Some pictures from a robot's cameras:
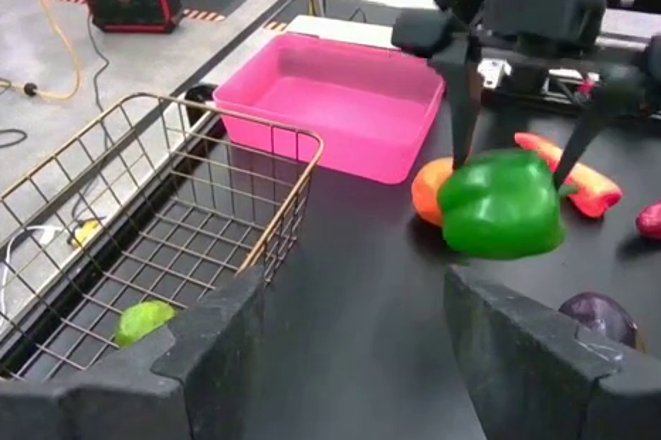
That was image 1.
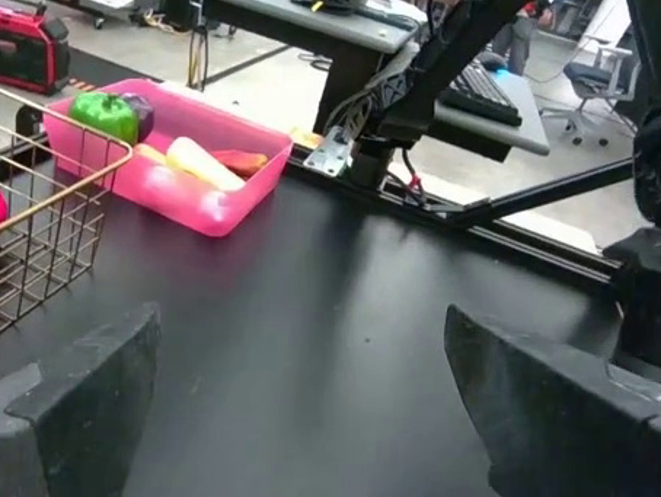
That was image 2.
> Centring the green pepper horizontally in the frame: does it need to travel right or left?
right
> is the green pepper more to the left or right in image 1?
right
